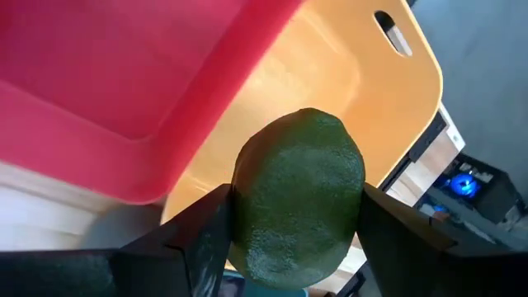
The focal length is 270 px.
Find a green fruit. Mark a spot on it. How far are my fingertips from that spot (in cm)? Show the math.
Where the fingertips would meet: pixel (293, 195), depth ≈ 10.9 cm
Green fruit: pixel (298, 182), depth ≈ 9.1 cm
Ahead = object depth − fingertip depth = 9.1 − 10.9 = -1.8 cm
Right of the fingertips ≈ 0.0 cm
Down from the fingertips ≈ -0.7 cm
Straight-line distance = √(ahead² + right² + down²) = √((-1.8)² + 0.0² + (-0.7)²) = 1.9 cm
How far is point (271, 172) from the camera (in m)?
0.090
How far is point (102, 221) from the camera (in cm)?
22.1
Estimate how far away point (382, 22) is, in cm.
17.7
